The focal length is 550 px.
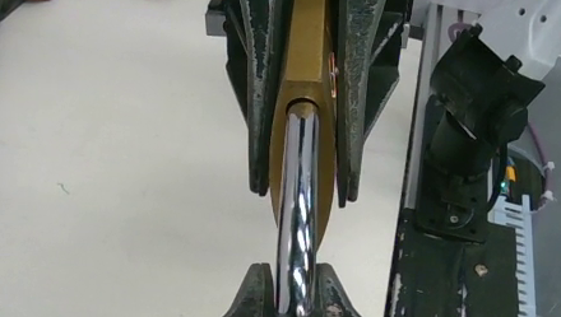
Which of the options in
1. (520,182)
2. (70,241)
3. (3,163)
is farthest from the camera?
(520,182)

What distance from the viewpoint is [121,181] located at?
1.709 feet

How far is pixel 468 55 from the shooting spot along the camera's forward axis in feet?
1.554

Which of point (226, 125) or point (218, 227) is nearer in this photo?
point (218, 227)

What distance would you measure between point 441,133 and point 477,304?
169 millimetres

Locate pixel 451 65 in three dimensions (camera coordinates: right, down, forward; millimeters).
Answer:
(150, -80, 483)

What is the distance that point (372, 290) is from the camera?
0.470 m

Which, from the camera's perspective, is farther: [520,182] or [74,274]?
[520,182]

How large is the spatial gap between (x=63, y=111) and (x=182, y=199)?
16.7cm

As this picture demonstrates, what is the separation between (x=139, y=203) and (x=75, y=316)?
0.389 ft

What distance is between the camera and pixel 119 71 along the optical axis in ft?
2.045

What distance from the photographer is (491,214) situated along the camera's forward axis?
53.8cm

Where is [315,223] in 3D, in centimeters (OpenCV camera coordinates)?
(0.8, 1.5, 12.2)

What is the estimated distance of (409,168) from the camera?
22.51 inches

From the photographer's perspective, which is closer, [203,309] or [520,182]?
[203,309]

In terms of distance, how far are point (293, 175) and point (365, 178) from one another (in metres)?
0.442

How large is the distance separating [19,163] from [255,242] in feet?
0.767

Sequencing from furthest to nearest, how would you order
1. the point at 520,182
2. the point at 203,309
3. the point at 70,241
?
the point at 520,182, the point at 70,241, the point at 203,309

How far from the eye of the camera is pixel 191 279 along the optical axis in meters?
0.460

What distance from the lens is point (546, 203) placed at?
21.91 inches

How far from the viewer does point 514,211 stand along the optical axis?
54.5 cm

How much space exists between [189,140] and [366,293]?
0.235m

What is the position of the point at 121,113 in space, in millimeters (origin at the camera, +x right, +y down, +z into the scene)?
(-163, -45, 581)
